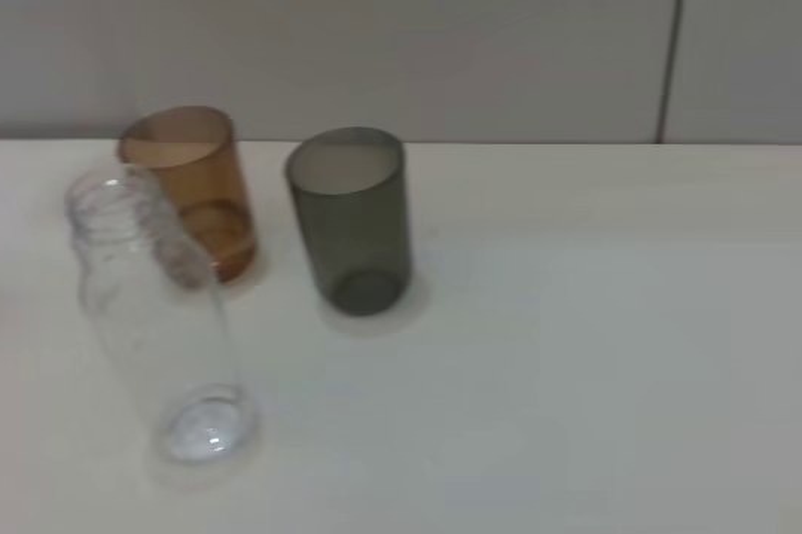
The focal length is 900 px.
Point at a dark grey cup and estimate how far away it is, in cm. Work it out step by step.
Position in the image: (351, 216)
Edge pixels: (342, 129), (355, 316)
Size in pixels = sqrt((355 - 342)^2 + (316 - 129)^2) = 187 px
Physical size: about 11.2 cm
Distance = focal length * physical size / size in pixels = 900 * 11.2 / 187 = 53.9 cm
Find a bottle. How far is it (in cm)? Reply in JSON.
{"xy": [161, 335], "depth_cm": 41.5}
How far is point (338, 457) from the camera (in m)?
0.47
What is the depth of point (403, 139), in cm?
70.5
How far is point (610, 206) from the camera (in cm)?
61.8
